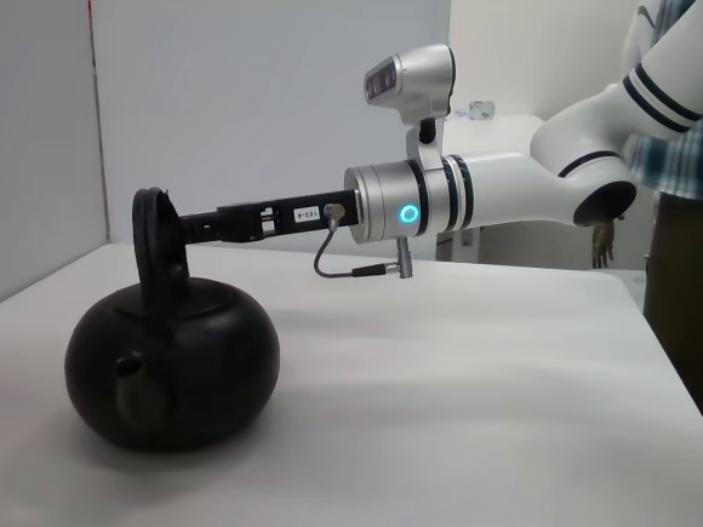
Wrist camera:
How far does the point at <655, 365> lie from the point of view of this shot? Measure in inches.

23

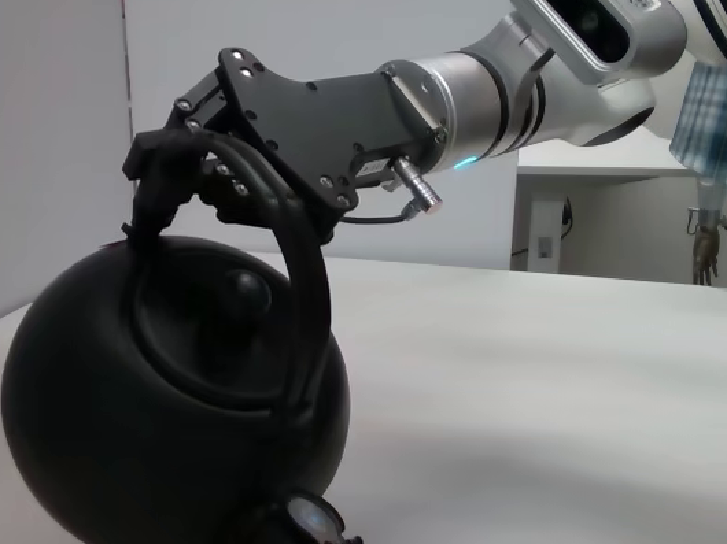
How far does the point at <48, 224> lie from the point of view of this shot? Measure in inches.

29

